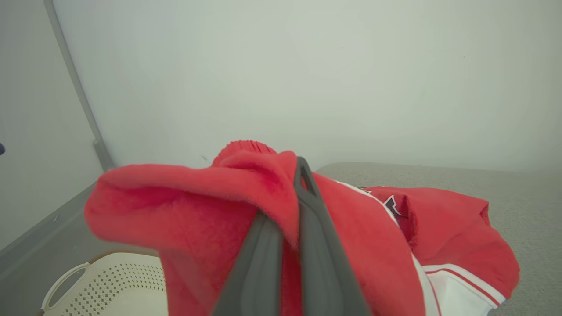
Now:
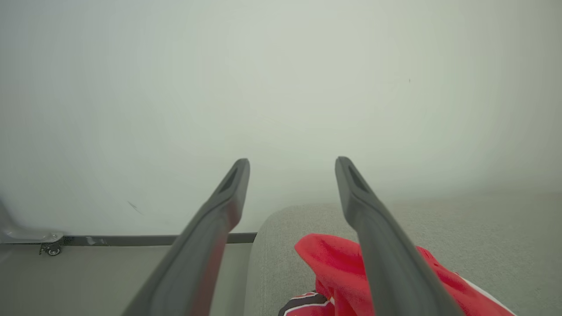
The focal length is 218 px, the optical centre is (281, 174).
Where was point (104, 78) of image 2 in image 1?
[195, 74]
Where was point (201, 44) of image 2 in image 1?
[272, 45]
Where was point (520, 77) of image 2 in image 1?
out of view
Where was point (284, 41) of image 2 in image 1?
[342, 40]
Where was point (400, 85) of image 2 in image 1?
[453, 77]
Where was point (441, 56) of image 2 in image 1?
[497, 50]
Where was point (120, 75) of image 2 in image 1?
[207, 72]
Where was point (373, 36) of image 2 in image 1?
[427, 32]
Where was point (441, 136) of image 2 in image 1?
[497, 129]
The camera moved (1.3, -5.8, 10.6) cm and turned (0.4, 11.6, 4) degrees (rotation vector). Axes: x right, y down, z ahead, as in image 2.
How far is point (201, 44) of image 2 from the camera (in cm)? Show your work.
In image 1: (272, 45)
Lens distortion: small
Without the rotation = (272, 45) rotated by (-0.4, -11.6, -4) degrees = (218, 45)
Parallax in x = 218 - 201 = 17 px
Pixels from centre = 218 - 281 = -63 px
Depth = (focal length * move right - pixels from centre * move ahead) / parallax = (218 * 1.3 - (-63) * 10.6) / 17 = (283.4 - (-667.8)) / 17 = 951.2 / 17 = 56.0 cm
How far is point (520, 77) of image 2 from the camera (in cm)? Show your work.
In image 1: out of view, so can't triangulate
Depth by eye ~ 62.0 cm
